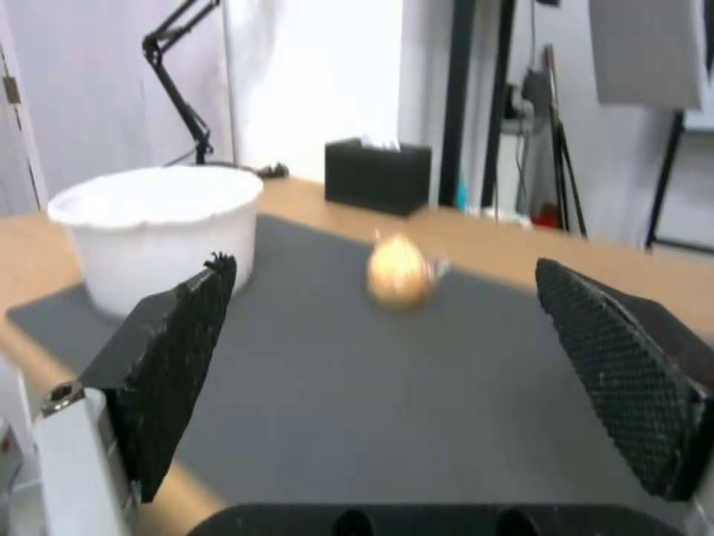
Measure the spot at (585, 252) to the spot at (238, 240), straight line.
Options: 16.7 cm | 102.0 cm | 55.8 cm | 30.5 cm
55.8 cm
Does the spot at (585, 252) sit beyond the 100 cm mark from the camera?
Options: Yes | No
No
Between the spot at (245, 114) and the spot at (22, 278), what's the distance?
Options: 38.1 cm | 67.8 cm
67.8 cm
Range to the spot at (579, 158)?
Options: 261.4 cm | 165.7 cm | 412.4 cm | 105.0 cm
261.4 cm
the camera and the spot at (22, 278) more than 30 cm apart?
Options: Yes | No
Yes
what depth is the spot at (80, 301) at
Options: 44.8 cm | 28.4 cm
44.8 cm
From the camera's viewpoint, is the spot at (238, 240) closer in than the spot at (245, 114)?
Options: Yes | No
Yes
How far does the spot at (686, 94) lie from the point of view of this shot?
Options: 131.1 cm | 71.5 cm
131.1 cm
